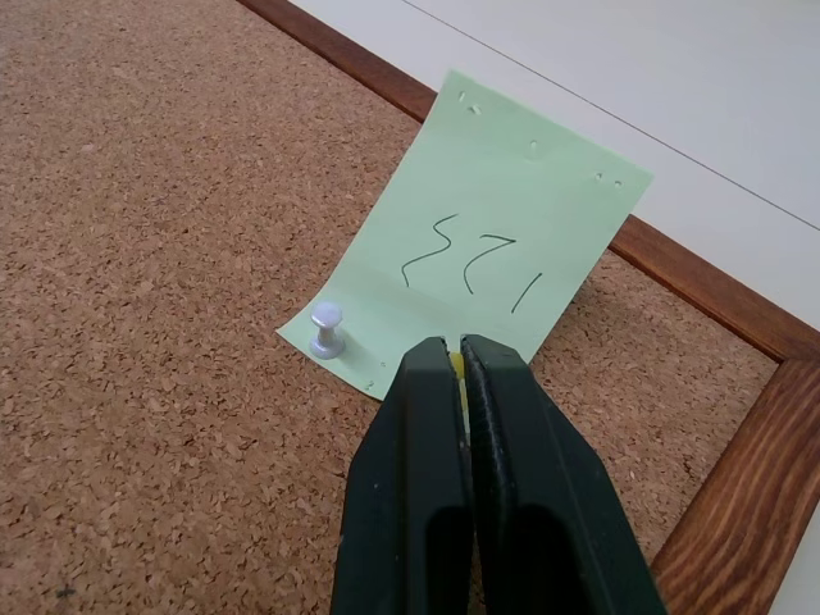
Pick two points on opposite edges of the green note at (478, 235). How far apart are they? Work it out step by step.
Actual size ≈ 7.3 cm
Endpoints: (372, 395), (553, 123)
Apparent size = √((553 - 372)² + (395 - 123)²) = 327 px
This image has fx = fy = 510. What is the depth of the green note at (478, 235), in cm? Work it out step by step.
Depth = focal length × actual size / apparent size = 510 × 7.3 / 327 = 11.4 cm
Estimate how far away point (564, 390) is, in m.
0.116
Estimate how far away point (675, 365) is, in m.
0.124
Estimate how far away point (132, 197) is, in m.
0.138
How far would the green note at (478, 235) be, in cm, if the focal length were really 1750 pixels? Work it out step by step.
Depth = focal length × actual size / apparent size = 1750 × 7.3 / 327 = 39.1 cm
